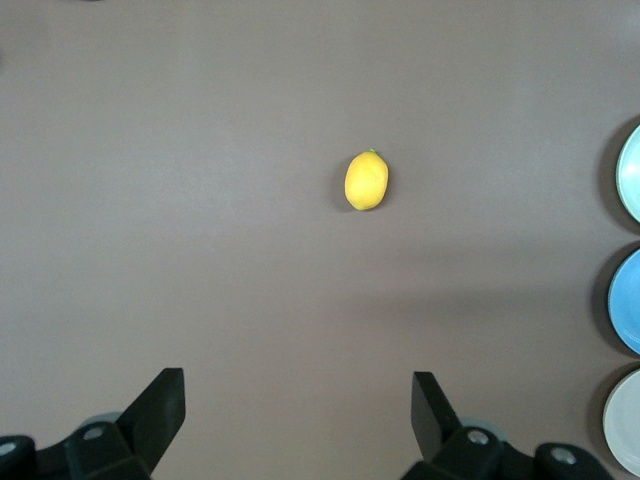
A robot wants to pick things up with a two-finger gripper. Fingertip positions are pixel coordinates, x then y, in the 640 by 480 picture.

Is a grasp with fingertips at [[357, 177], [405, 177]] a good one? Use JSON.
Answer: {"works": false, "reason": "finger_hits_object"}

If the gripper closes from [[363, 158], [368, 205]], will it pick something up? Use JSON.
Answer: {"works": false, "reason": "slips"}

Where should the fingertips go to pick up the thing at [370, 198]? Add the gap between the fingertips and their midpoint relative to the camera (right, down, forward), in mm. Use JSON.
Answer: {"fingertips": [[338, 178], [393, 179]], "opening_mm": 83, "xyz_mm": [65, -100, 592]}

